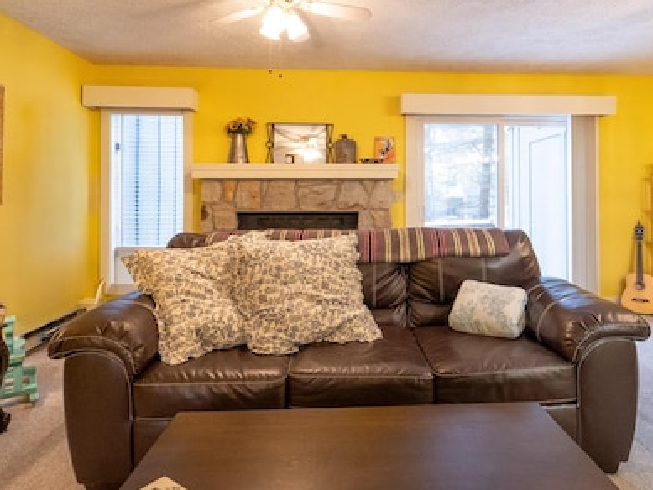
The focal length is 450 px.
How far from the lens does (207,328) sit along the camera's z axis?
187cm

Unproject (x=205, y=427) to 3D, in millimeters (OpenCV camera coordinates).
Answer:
(-341, 523, 1347)

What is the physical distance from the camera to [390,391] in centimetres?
167

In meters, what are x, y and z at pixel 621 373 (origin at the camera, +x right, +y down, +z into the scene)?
(1.11, 0.48, 1.62)

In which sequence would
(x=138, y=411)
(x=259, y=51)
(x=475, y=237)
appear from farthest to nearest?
(x=259, y=51) → (x=475, y=237) → (x=138, y=411)

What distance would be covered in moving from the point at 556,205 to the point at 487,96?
1410 mm

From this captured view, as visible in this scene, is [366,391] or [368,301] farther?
[368,301]

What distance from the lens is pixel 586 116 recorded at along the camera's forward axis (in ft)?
13.9

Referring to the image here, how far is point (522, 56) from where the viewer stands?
3.81 meters

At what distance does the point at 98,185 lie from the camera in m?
4.40

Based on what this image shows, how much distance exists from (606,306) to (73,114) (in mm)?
4274

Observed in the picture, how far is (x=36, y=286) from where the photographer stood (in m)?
3.61

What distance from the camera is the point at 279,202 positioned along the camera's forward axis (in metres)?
4.19

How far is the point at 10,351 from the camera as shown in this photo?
2531mm

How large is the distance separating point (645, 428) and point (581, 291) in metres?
0.72

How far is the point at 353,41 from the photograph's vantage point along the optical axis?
3.53 metres

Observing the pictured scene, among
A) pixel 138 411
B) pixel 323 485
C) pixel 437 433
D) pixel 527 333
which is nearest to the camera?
pixel 323 485

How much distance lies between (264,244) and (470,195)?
297 cm

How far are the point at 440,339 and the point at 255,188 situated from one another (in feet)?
8.68

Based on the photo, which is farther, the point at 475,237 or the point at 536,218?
the point at 536,218

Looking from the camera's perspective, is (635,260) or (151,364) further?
(635,260)

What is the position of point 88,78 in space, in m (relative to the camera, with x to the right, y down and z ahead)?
(-2.16, -1.54, 4.28)

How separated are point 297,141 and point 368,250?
228cm
